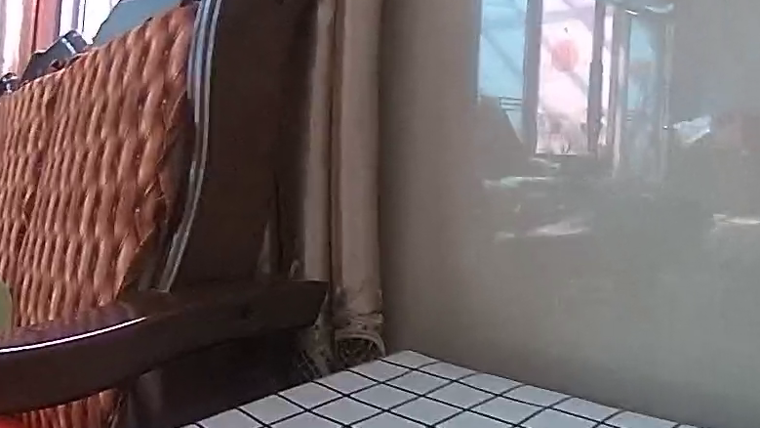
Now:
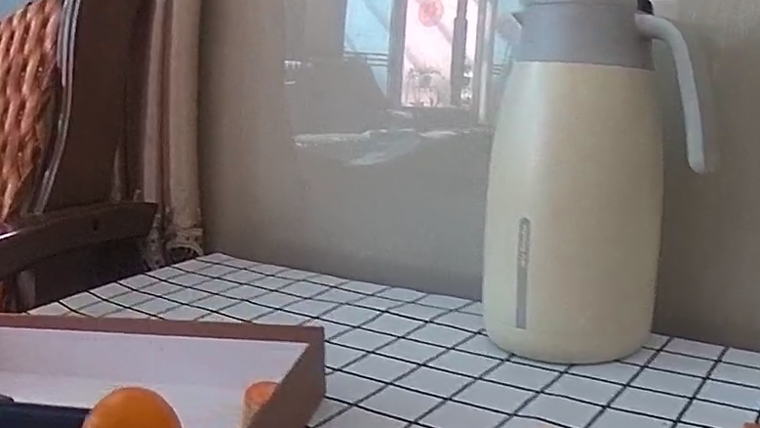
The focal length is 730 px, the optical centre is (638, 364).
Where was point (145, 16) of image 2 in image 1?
[305, 39]
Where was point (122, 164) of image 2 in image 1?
[275, 228]
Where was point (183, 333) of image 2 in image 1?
out of view
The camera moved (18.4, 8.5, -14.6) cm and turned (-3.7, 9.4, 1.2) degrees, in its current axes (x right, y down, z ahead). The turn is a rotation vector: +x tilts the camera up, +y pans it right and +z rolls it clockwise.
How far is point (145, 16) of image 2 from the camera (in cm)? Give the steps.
Same point in image 1: (305, 39)
Lens distortion: too large to triangulate
Estimated depth ≈ 66.6 cm
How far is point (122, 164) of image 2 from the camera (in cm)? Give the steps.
Same point in image 1: (275, 228)
Lens distortion: too large to triangulate
Estimated depth ≈ 71.8 cm
